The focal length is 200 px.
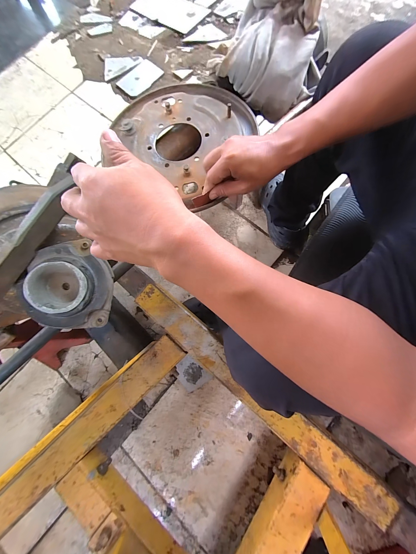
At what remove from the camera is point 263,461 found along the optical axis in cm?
55.0

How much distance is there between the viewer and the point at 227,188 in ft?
1.044

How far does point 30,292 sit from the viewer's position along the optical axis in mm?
284

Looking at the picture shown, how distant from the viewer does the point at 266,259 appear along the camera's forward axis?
2.304 feet

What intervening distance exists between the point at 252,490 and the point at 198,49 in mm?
1631

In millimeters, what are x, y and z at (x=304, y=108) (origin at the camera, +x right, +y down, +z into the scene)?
(193, -339, 411)

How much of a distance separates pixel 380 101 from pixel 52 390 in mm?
954

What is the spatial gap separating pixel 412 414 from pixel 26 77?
155.8 centimetres

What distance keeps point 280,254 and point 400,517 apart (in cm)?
62.0

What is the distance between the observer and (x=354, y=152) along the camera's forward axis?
343mm

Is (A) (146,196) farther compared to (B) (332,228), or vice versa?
(B) (332,228)

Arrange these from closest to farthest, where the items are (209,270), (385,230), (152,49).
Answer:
(209,270), (385,230), (152,49)

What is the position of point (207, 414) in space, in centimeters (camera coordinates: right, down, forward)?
(-0.2, 39.9, 59.5)

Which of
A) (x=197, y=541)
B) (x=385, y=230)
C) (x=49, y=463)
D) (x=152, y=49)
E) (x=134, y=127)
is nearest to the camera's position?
(x=385, y=230)

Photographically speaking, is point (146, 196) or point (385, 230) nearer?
point (146, 196)

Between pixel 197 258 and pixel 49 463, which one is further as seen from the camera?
pixel 49 463

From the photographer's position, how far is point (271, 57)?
0.374 m

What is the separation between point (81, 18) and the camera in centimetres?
99.0

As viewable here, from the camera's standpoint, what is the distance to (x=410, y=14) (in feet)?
2.613

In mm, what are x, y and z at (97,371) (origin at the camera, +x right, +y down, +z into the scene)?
(-345, 294, 639)

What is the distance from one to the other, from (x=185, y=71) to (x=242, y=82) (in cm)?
74.0

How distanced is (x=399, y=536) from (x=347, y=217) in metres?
0.613

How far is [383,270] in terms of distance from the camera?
26.9 centimetres
